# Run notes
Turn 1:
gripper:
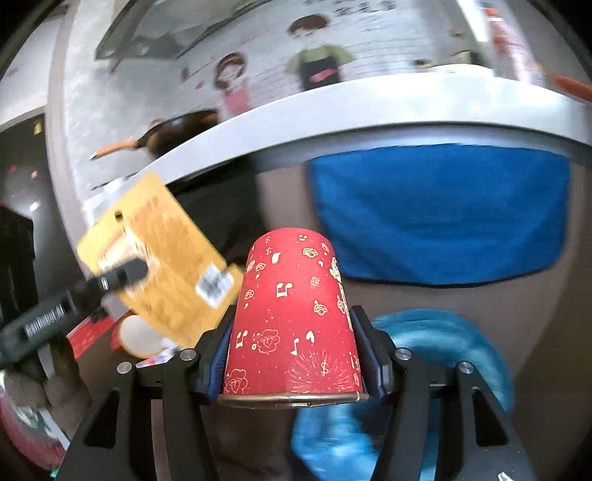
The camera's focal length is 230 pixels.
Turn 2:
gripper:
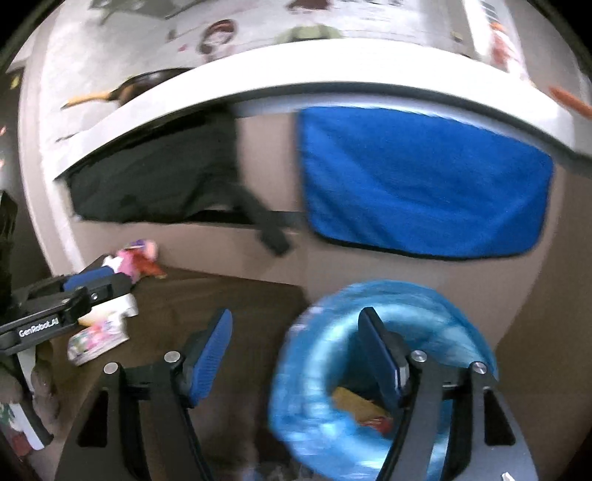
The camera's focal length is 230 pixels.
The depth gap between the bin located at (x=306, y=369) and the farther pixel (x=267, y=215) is 62 mm.
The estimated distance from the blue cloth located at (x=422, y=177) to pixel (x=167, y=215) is 388 mm.
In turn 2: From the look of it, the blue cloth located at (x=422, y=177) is 213 mm from the camera.
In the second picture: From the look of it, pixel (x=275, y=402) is 179 mm from the camera.
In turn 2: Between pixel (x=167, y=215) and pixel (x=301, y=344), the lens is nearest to pixel (x=301, y=344).
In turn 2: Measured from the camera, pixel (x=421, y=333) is 268 mm away.
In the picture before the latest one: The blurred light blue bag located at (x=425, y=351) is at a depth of 259 mm.
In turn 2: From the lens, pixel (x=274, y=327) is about 284 mm away.
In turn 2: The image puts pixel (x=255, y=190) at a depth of 292 mm.
